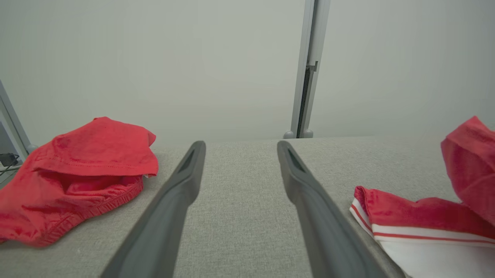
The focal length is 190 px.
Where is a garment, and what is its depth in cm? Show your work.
Position in the image: (78, 178)
Opposite edges: (51, 141), (93, 216)
Size in pixels = √((93 − 51)² + (216 − 141)²) = 86 px
Physical size ≈ 10.2 cm
Depth = focal length × physical size / size in pixels = 190 × 10.2 / 86 = 22.5 cm
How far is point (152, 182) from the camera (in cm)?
29.3
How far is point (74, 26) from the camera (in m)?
0.525
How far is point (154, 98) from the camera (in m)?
0.643
